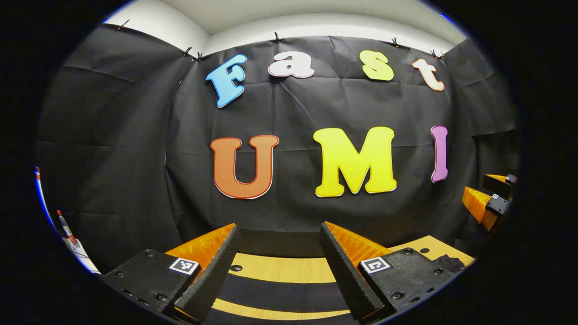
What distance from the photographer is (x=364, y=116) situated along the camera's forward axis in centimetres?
60.2

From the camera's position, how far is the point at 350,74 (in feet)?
2.066

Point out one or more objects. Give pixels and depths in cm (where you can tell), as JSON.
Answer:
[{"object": "dark band", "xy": [278, 294]}, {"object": "wooden table", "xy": [284, 270], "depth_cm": 44.6}, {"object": "red-capped pen", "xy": [63, 222]}]

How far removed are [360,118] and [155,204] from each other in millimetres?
1021

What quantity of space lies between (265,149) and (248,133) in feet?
0.376

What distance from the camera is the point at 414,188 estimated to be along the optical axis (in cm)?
53.4

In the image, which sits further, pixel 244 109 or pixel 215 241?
pixel 244 109

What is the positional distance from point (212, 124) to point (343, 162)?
61.5cm

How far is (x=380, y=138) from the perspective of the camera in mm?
583

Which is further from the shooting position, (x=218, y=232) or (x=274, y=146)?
(x=274, y=146)

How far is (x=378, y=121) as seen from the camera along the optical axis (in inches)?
23.35

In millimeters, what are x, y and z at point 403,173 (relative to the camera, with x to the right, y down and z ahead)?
(472, 55, 553)

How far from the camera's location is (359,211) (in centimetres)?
56.2

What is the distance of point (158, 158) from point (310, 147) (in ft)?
2.343

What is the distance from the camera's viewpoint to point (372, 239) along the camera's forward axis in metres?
0.553

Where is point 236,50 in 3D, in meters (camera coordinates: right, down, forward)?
(-0.317, -0.786, 0.735)

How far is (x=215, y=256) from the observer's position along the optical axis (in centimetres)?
8.0

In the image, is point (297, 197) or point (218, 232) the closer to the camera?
point (218, 232)
